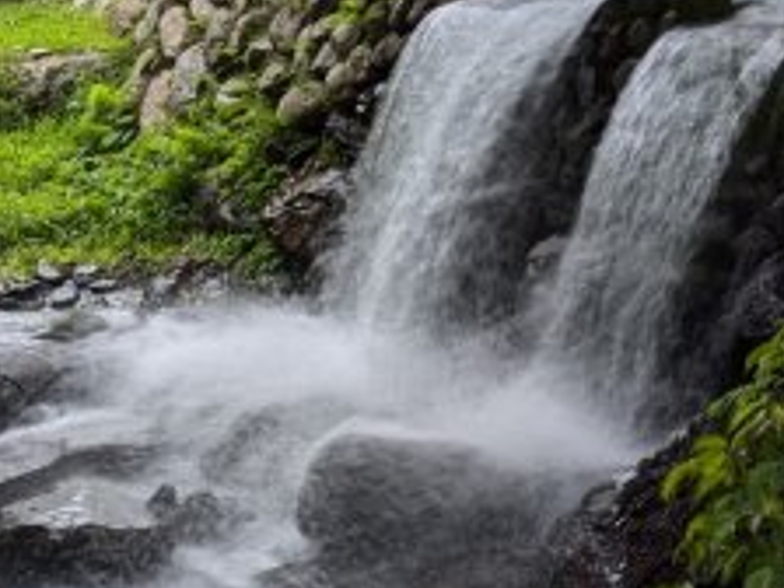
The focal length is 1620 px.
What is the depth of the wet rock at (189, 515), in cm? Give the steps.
Edge pixels: (146, 510), (232, 510)
True size ≈ 33.1 cm
Size in pixels = 232 - 146 = 86 px
Distance from the camera = focal length × true size / size in pixels = 1620 × 33.1 / 86 = 623.5 cm
